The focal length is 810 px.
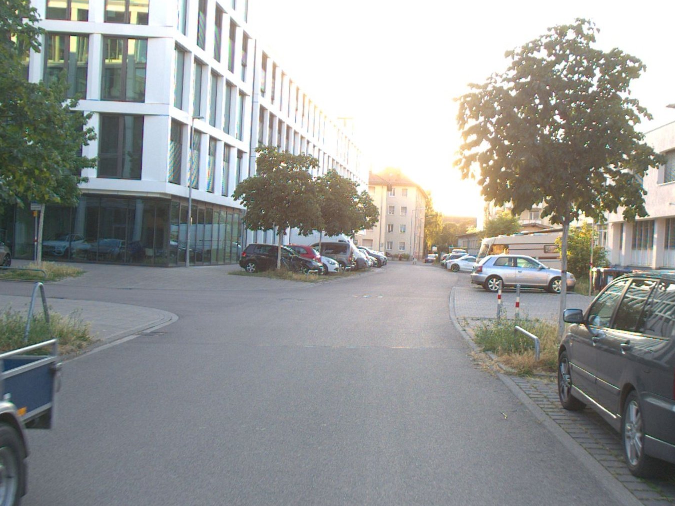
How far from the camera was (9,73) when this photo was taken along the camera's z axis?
11.6 meters

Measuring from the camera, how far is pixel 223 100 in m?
45.7

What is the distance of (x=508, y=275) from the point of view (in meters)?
31.5

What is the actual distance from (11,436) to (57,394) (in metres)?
1.14

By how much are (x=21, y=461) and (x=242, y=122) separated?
47675 millimetres

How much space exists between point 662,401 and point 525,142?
19.8 ft

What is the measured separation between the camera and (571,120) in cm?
1177

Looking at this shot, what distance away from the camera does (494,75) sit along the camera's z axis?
37.5ft

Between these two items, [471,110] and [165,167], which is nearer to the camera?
[471,110]

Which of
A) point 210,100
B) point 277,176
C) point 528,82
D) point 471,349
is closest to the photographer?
point 528,82

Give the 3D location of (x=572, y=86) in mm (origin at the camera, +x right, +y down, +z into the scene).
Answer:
(3413, -2314, 11563)

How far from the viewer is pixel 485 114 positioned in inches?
441

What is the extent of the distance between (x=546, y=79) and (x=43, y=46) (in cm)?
762

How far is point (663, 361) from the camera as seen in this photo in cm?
522

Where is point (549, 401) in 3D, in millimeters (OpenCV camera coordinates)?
(2305, 1537, 8656)

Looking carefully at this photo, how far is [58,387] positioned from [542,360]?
712 centimetres

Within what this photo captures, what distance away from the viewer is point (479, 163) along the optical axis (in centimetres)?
1092

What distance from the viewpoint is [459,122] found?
38.3 ft

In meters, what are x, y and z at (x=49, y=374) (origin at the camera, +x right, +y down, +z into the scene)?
(-1.86, 0.75, 5.30)

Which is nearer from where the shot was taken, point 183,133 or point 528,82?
point 528,82

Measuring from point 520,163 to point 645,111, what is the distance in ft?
6.61

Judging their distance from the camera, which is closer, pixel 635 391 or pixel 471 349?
pixel 635 391

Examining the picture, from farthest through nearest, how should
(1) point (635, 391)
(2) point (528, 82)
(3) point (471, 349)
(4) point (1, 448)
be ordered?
(3) point (471, 349)
(2) point (528, 82)
(1) point (635, 391)
(4) point (1, 448)
